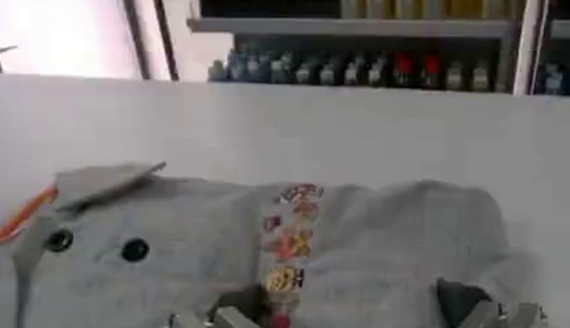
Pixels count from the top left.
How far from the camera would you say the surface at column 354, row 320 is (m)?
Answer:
0.210
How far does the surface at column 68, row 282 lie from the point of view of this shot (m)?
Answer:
0.261
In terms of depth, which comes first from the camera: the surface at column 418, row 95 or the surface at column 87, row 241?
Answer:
surface at column 87, row 241
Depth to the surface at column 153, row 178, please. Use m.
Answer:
0.354
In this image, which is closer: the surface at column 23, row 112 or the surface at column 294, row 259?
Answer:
surface at column 294, row 259
